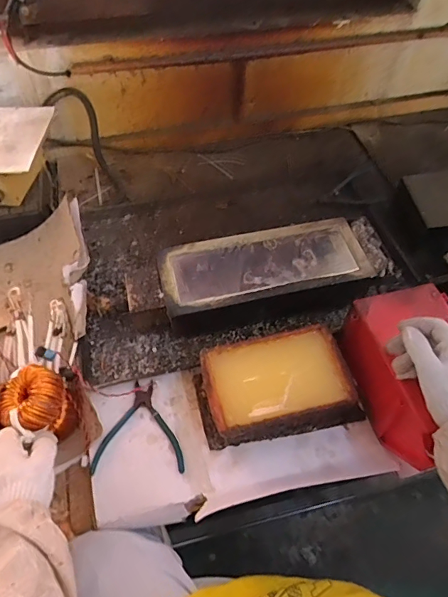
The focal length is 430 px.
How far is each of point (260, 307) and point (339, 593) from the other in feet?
1.31

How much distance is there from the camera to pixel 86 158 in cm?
100.4

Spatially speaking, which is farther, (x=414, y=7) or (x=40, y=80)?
(x=414, y=7)

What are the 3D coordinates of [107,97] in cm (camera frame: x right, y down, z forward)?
(-25.7, -44.1, 95.5)

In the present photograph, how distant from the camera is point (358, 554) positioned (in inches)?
46.62

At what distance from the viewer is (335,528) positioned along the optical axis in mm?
1200

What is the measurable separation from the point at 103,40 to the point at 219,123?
0.31 meters

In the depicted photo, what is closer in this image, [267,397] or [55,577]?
[55,577]

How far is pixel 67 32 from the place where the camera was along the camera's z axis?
843 millimetres

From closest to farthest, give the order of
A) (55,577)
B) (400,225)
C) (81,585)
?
(55,577) → (81,585) → (400,225)

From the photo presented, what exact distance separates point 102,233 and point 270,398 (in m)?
0.48

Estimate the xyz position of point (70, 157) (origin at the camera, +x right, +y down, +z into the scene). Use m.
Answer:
(-0.353, -0.323, 0.999)

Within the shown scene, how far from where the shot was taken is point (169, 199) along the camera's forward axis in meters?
0.93

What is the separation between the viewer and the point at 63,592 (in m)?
0.40

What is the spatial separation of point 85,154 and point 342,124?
653mm

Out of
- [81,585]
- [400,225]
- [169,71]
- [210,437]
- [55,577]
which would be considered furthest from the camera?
[169,71]

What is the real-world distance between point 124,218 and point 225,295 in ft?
1.11

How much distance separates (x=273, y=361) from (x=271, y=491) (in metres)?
0.17

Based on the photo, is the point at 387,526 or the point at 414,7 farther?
the point at 387,526

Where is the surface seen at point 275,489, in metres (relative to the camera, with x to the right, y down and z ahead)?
(0.065, 0.242, 0.543)

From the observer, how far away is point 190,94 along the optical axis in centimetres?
99.8

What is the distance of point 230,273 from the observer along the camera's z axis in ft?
2.30

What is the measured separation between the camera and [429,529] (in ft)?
3.82
